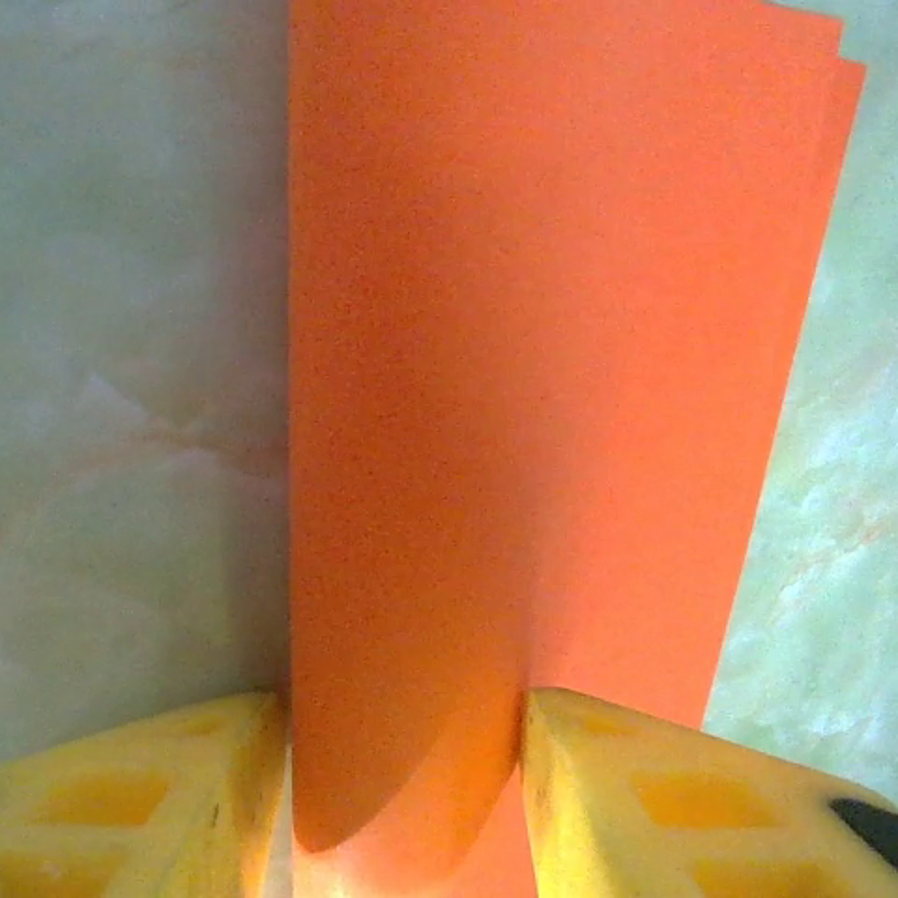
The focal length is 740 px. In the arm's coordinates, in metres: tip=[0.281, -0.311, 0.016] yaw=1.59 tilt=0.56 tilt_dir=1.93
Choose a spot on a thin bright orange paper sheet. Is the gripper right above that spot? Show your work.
Thin bright orange paper sheet: at (562, 201)
Going straight down, the gripper lands at: (397, 678)
Error right in the picture ≈ 0.021 m
Error up in the picture ≈ 0.059 m
Picture right, in the arm's axes = (cos(yaw), sin(yaw)) = (cos(1.59), sin(1.59)) = (-0.019, 1.000)
Picture up, in the arm's axes = (-sin(yaw), cos(yaw)) = (-1.000, -0.019)
Move = error right * picture right + error up * picture up = 0.021 * (-0.019, 1.000) + 0.059 * (-1.000, -0.019) = (-0.059, 0.020) m
New position = tip + move = (0.281, -0.311) + (-0.059, 0.020) = (0.222, -0.291) m
Distance to move = sqrt((-0.059)^2 + 0.020^2) = 0.062 m
Lined up (within 0.02 m)? 0.062 >= 0.02, so no
